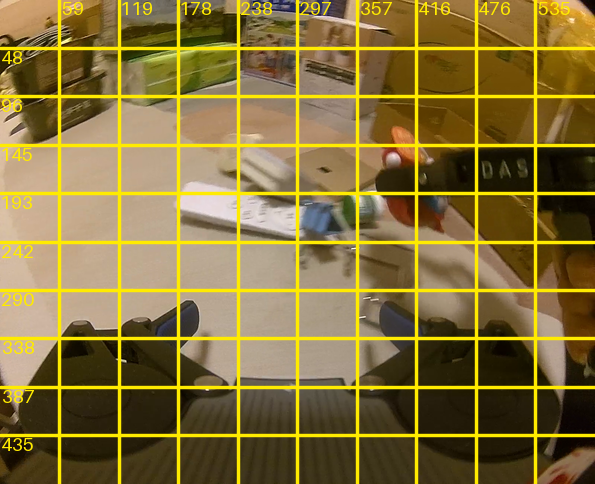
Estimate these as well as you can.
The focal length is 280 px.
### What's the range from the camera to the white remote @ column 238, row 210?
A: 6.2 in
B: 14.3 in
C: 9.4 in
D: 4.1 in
C

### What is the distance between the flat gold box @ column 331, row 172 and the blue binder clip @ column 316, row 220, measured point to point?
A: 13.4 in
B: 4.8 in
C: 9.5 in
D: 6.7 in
B

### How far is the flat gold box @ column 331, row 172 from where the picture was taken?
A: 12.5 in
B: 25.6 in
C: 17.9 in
A

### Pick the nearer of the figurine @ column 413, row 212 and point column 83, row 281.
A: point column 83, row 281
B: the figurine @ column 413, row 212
B

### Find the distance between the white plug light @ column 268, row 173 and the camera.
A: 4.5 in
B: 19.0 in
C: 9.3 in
C

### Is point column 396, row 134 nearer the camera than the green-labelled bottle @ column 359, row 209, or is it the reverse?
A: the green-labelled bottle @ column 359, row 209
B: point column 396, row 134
B

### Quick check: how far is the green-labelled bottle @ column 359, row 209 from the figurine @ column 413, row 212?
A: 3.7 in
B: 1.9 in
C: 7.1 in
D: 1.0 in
A

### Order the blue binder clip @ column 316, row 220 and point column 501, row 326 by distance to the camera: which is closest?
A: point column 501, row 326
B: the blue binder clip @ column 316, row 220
A

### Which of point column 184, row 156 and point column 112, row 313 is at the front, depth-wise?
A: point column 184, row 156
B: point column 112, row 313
B

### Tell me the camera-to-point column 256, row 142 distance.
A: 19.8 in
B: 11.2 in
B

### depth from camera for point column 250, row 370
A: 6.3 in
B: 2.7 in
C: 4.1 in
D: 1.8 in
A

